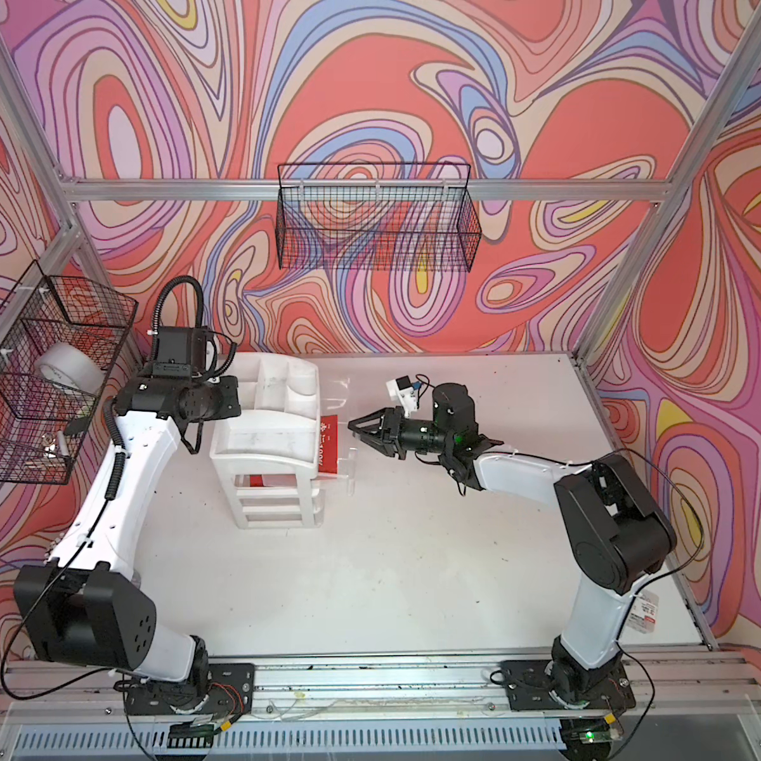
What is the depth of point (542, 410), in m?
1.119
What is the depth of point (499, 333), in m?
1.226
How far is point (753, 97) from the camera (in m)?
0.755
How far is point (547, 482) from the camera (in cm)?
56.9
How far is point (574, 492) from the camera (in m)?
0.514
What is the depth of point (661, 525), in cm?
51.6
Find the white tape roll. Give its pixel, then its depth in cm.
(67, 366), 74.9 cm
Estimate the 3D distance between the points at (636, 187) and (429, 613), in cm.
91.3
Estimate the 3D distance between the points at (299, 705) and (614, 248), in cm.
111.3
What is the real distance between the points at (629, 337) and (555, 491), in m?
0.736
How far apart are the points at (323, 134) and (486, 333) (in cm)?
63.3
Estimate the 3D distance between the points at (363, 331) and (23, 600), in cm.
95.3
